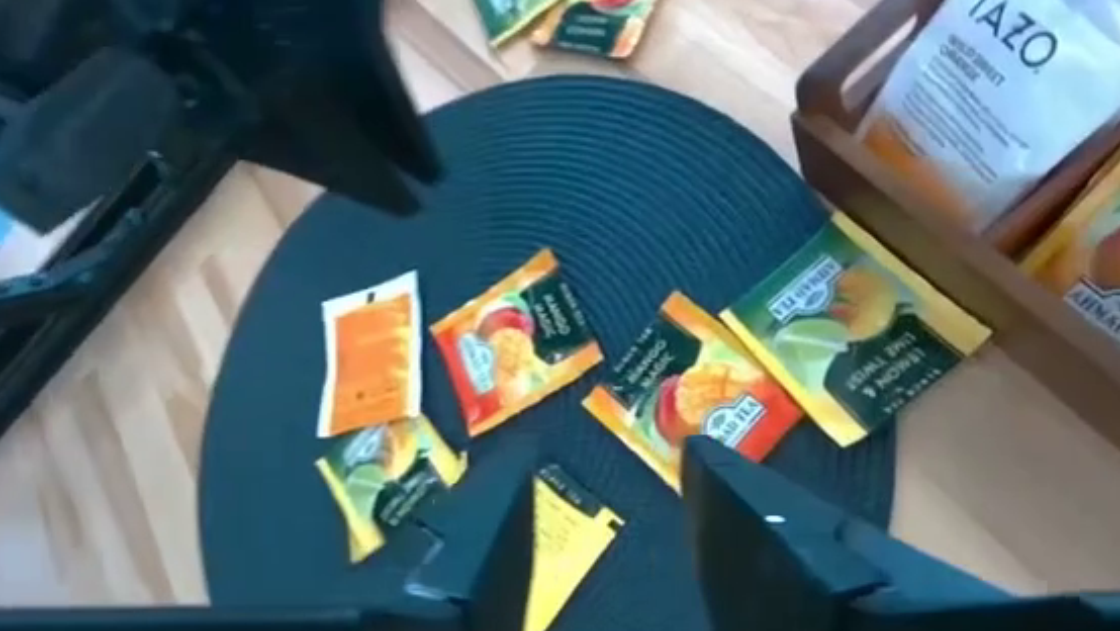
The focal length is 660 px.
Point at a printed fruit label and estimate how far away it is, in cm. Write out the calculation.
Position in the image: (848, 324)
Edges: (793, 257), (917, 393)
Size in the image = √((917 - 793)² + (393 - 257)²) = 184 px
Real size ≈ 7.2 cm
Depth = focal length × real size / size in the image = 660 × 7.2 / 184 = 25.8 cm
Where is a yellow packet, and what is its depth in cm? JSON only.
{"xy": [389, 466], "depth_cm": 33.2}
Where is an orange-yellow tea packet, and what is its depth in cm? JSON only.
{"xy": [370, 395], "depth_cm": 34.7}
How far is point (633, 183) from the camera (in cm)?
31.9
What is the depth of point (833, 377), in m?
0.255
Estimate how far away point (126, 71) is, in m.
0.152
